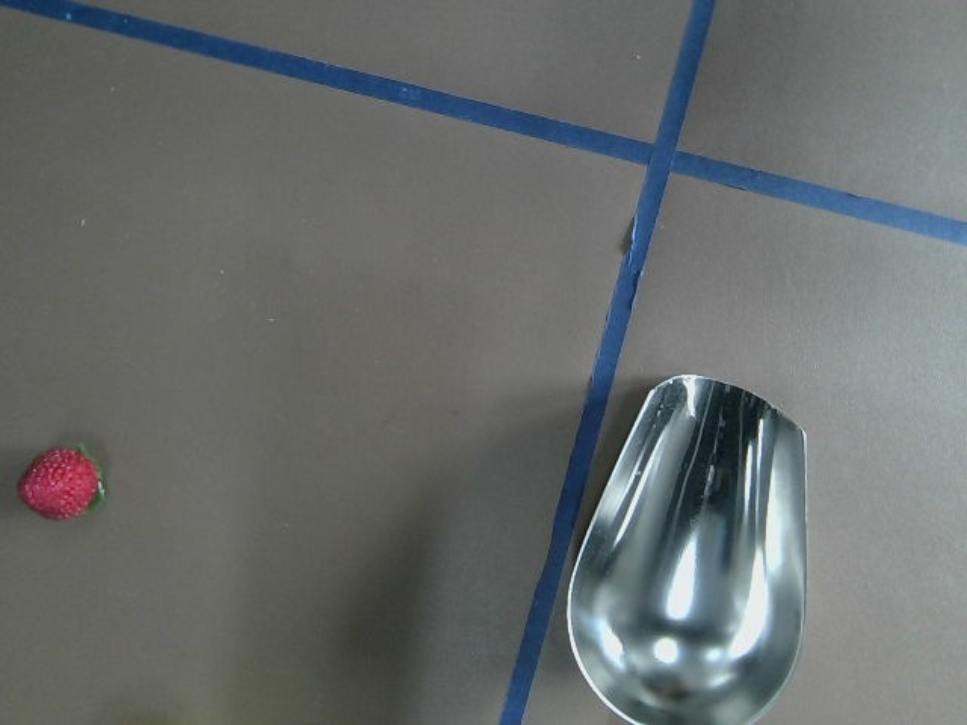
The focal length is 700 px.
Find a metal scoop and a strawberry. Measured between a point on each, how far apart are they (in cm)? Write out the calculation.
Metal scoop: at (688, 561), depth ≈ 30.4 cm
Strawberry: at (61, 484), depth ≈ 31.1 cm
Gap in the image plane ≈ 27.9 cm
Depth gap = 31.1 − 30.4 = 0.7 cm
Total distance = √(gap in the image plane² + depth gap²) = √(27.9² + 0.7²) = 27.9 cm
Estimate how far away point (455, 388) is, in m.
0.327
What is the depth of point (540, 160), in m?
0.321
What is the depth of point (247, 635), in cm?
33.5
